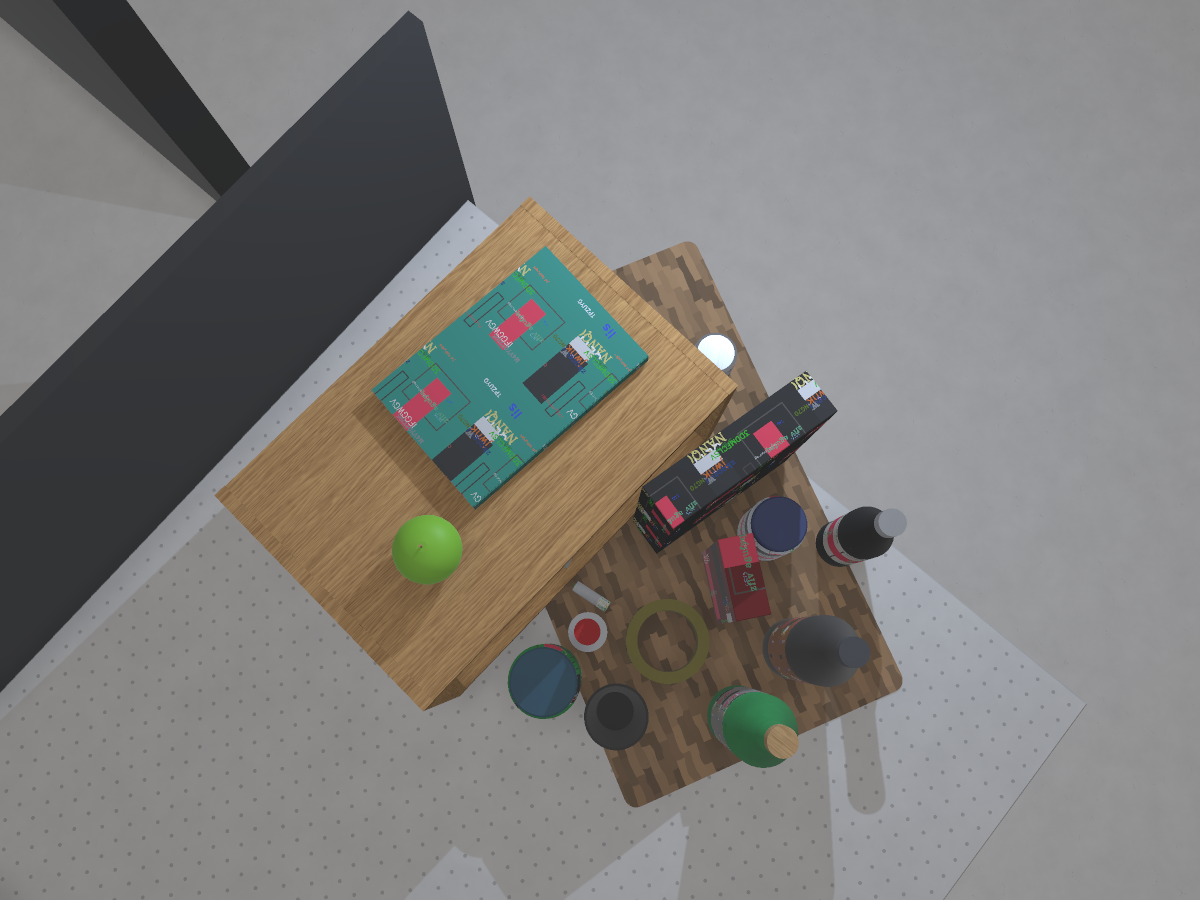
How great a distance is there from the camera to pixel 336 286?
118.7 centimetres

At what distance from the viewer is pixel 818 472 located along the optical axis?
195.1cm

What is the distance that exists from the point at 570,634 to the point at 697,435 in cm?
31.8

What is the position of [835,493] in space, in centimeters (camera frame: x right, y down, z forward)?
(48.4, 8.9, 194.2)

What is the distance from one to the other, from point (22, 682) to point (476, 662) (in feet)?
1.891

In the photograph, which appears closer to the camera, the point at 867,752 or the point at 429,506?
the point at 429,506

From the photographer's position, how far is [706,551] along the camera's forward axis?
3.847ft

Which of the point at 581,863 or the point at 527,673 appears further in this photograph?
the point at 581,863

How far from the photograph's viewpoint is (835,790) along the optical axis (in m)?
1.170

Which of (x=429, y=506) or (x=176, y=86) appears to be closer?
(x=429, y=506)

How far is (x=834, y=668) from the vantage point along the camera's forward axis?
97.0 centimetres

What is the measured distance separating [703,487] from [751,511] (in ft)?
0.685

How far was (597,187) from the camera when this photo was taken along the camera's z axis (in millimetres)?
2075

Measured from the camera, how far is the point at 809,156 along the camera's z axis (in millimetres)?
2089

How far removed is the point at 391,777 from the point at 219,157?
125.8 centimetres

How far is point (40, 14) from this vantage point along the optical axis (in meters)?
1.557

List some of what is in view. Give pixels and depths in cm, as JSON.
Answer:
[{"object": "box", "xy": [731, 461], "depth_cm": 95.9}, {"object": "battery", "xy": [591, 596], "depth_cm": 120.1}]

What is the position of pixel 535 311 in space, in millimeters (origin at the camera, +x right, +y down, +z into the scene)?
(-69, -147, 1007)
